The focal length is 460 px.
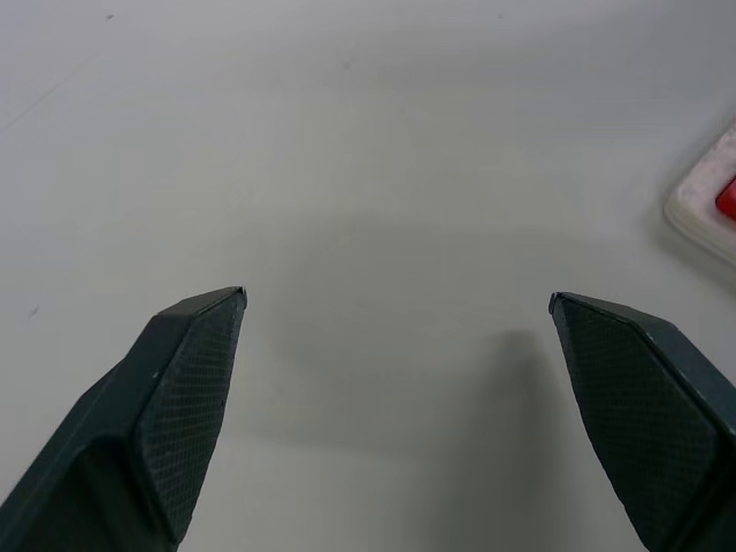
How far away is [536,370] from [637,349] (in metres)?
0.035

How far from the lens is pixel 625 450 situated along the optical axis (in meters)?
0.072

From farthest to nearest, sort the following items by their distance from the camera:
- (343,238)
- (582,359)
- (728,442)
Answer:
(343,238)
(582,359)
(728,442)

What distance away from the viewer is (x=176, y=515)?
0.066m

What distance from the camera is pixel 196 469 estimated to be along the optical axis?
0.072m

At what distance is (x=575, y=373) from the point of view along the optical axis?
0.300 ft

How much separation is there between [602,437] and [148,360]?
0.076m

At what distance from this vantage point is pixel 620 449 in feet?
0.240

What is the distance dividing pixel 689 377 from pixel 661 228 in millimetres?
67

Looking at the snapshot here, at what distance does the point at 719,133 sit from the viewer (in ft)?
0.396

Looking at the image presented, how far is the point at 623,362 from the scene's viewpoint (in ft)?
0.239

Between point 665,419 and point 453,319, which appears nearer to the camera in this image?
point 665,419

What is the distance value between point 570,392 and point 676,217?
0.053m

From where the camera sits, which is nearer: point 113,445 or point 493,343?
point 113,445

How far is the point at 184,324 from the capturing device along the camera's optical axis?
0.234 feet

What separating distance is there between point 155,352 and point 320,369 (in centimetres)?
4.7

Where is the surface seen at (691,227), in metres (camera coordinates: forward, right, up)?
(0.108, 0.079, 0.012)

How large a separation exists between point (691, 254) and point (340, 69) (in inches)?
4.78

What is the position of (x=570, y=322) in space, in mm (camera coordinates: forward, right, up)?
(93, 42, -10)

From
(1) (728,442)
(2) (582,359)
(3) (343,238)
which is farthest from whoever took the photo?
(3) (343,238)

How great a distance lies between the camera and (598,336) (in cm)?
8.2

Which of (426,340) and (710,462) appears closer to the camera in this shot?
(710,462)

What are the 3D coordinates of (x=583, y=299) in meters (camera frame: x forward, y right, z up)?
(0.092, 0.044, -0.005)
